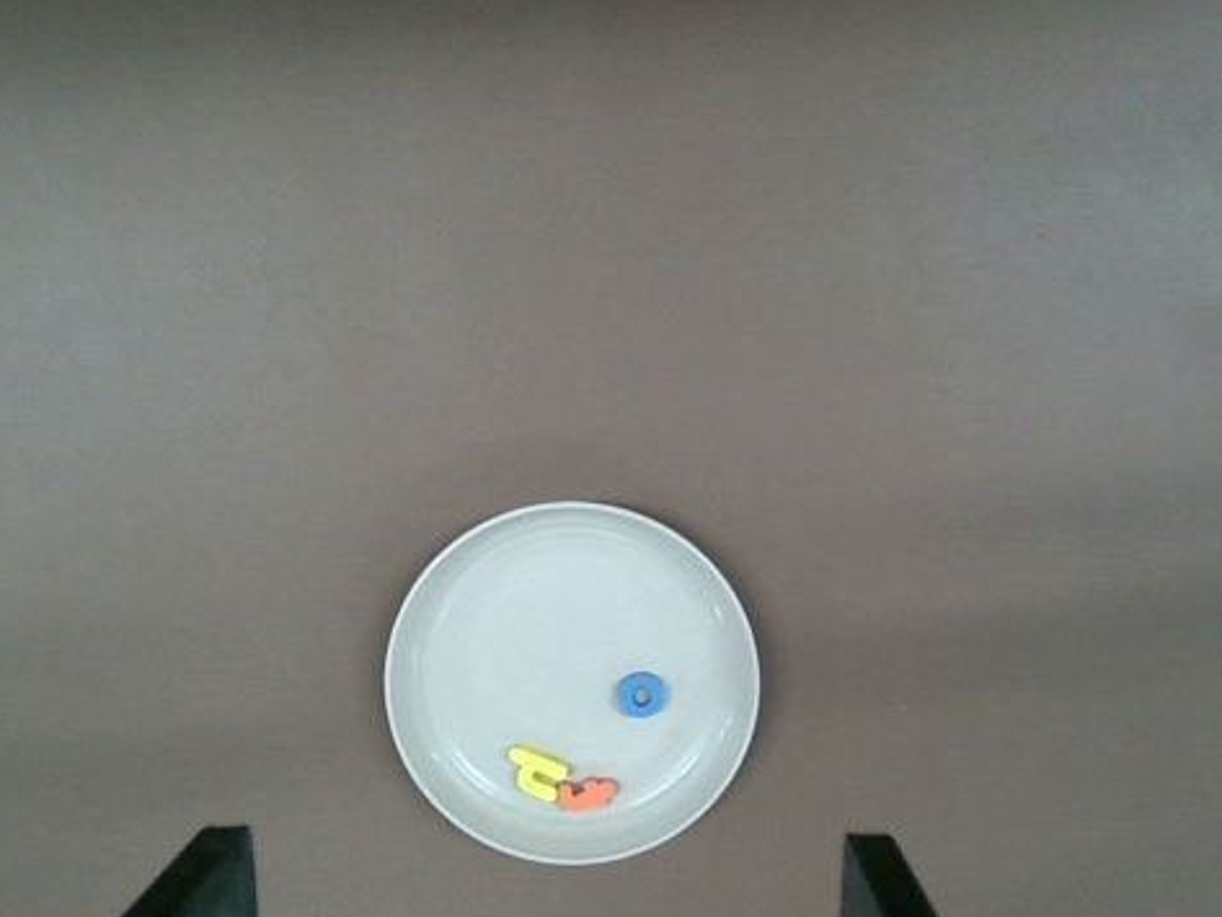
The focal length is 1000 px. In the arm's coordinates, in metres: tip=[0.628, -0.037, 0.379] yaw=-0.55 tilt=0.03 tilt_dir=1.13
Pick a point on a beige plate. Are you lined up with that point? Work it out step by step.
Beige plate: at (541, 605)
Where the gripper would land: (599, 543)
Offset right in the picture ≈ -0.032 m
Offset up in the picture ≈ -0.034 m
Picture right, in the arm's axes = (cos(yaw), sin(yaw)) = (cos(-0.55), sin(-0.55)) = (0.853, -0.523)
Picture up, in the arm's axes = (-sin(yaw), cos(yaw)) = (0.523, 0.853)
Move = offset right × picture right + offset up × picture up = -0.032 × (0.853, -0.523) + (-0.034) × (0.523, 0.853) = (-0.045, -0.012) m
Target = tip + move = (0.628, -0.037) + (-0.045, -0.012) = (0.583, -0.049) m
Length of the move = √((-0.045)² + (-0.012)²) = 0.047 m
Lined up (within 0.02 m)? 0.047 ≥ 0.02, so no
